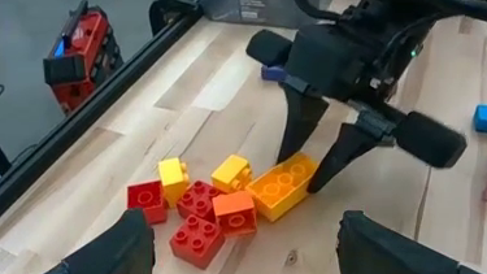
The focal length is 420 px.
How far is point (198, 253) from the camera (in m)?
0.326
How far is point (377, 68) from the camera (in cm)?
28.8
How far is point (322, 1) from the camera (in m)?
0.590
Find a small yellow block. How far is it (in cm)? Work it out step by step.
Location: (233, 174)
Edge pixels: (219, 189), (247, 161)
Size in the image = √((247 - 219)² + (189 - 161)²) = 40 px
Real size ≈ 3.5 cm
Depth = focal length × real size / size in the image = 420 × 3.5 / 40 = 36.8 cm
